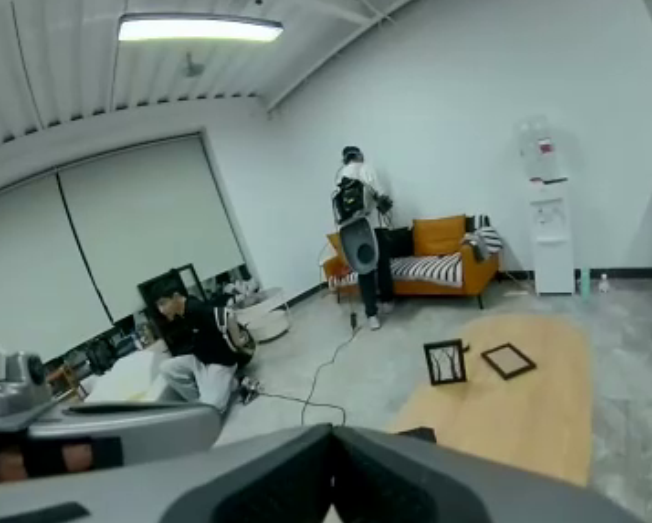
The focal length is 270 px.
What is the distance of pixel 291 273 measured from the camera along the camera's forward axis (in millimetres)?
3625

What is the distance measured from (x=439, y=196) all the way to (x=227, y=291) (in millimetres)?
2509

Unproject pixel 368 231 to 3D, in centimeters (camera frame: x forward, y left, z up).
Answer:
(210.6, -31.9, 23.4)

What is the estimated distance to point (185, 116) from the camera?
2.852 m

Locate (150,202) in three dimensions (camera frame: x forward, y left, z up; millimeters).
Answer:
(2754, 1895, 678)

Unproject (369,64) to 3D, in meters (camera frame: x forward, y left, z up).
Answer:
(2.457, -0.404, 1.947)

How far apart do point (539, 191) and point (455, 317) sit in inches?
43.20

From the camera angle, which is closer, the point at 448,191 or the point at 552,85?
the point at 552,85

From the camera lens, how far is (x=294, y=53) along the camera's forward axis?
268.0 cm

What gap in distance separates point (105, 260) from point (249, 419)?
2.224 meters

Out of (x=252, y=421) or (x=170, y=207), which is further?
(x=170, y=207)

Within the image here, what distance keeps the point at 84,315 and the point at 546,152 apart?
4.156m

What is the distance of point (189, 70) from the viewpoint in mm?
1848

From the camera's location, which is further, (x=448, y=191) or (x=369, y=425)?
(x=448, y=191)

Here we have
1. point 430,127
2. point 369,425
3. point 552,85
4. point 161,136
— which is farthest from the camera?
point 161,136

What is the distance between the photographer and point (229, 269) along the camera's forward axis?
329.6 cm

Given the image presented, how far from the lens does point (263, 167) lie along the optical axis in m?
3.456

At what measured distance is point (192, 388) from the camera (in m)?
1.719

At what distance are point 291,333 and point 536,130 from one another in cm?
267.6

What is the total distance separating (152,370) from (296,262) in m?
2.170

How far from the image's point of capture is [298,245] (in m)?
3.707

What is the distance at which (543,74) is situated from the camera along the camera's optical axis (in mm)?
1505

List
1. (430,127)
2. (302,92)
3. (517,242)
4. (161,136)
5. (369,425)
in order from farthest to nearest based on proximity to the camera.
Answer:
(302,92), (161,136), (430,127), (517,242), (369,425)
